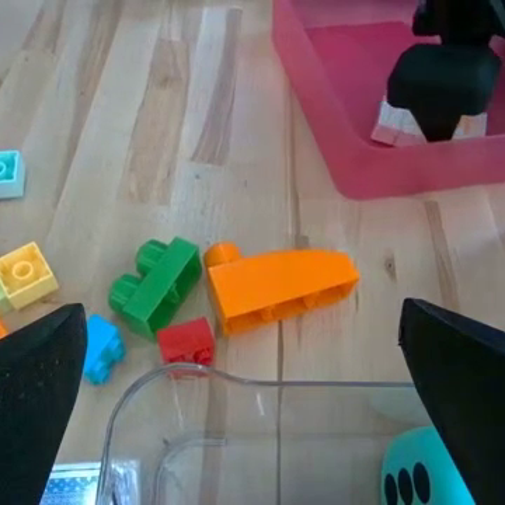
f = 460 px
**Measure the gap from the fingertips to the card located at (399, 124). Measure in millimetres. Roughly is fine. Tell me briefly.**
The distance from the fingertips to the card located at (399, 124) is 345 mm.

